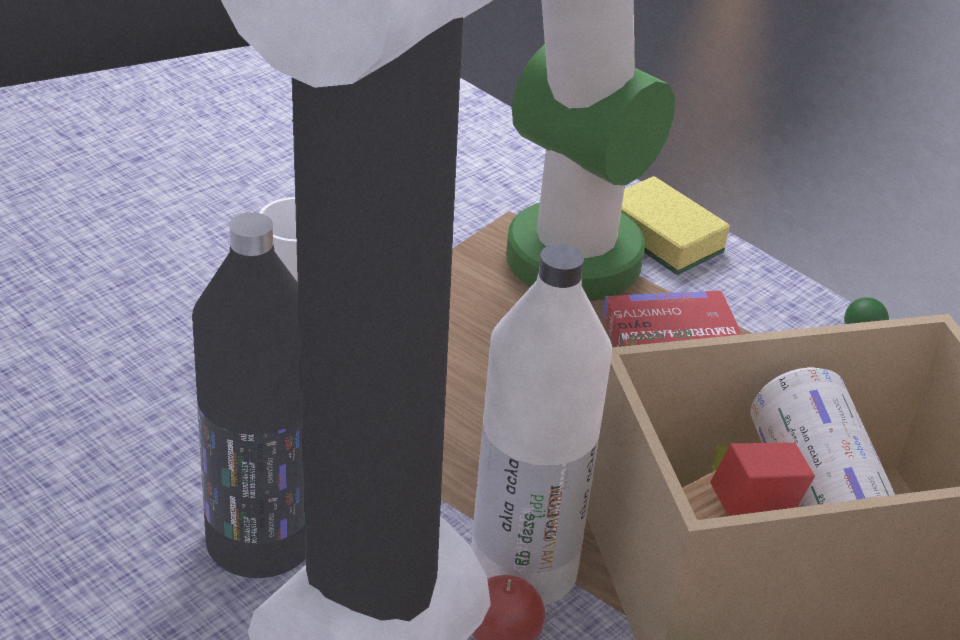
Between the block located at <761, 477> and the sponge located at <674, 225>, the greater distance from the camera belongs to the sponge.
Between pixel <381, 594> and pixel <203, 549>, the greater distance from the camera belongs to pixel <203, 549>.
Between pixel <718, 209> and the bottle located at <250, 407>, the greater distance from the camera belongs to pixel <718, 209>.
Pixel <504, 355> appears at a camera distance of 108.4 cm.
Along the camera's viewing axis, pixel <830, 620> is 115.9 cm out.
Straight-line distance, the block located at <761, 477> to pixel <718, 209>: 183.3 cm.
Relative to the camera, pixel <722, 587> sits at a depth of 110.3 cm.
